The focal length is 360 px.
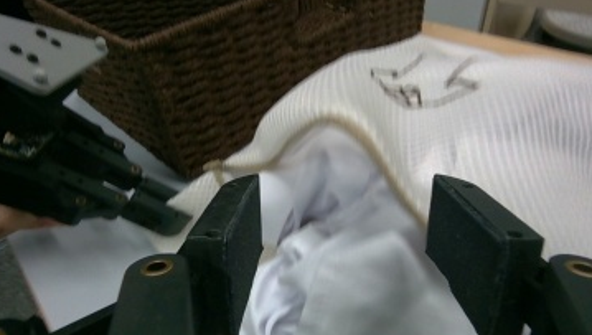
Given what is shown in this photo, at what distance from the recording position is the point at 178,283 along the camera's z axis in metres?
0.062

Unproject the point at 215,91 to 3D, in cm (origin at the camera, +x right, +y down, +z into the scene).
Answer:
(-6.4, -6.0, 29.1)

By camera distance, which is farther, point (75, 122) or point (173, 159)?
point (173, 159)

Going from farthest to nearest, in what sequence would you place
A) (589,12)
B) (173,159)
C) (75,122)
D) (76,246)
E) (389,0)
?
(589,12) → (389,0) → (173,159) → (76,246) → (75,122)

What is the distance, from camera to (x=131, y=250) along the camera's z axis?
0.258m

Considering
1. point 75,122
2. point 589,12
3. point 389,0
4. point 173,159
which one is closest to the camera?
point 75,122

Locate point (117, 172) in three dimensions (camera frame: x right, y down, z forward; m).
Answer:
(-0.117, 0.003, 0.243)

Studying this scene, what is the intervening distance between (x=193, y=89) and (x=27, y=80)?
0.367ft

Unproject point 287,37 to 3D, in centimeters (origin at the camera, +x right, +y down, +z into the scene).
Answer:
(-0.7, -11.4, 31.8)

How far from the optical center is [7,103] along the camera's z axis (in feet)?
0.618

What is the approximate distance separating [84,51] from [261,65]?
0.140 metres

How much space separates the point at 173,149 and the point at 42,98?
10.7 cm

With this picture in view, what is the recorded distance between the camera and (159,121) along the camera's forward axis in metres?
0.277

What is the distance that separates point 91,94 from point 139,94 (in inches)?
6.30

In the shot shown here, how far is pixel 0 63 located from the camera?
0.175 meters

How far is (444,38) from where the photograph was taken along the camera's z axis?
0.466m

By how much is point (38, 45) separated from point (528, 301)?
0.233 metres

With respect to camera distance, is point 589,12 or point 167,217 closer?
point 167,217

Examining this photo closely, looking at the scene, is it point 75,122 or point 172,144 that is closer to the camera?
point 75,122

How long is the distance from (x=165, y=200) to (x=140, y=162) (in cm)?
10.5

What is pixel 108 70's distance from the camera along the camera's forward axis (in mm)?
297

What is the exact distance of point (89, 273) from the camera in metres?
0.247

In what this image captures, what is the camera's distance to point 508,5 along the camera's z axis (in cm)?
139.4
